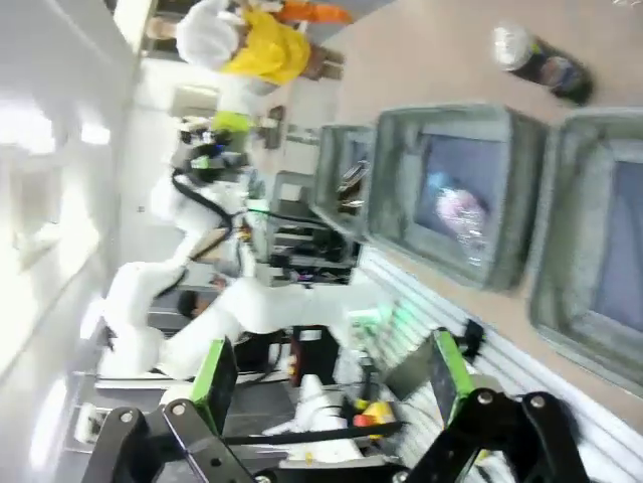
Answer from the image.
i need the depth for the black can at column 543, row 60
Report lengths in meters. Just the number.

0.275

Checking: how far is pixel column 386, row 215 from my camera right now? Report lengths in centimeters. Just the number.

62.5

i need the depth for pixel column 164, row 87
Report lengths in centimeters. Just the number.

483.5

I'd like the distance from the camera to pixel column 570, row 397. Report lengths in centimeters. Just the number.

42.7

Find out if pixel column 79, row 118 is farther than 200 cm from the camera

yes

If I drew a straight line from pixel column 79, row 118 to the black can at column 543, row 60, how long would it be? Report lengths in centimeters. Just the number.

384.6

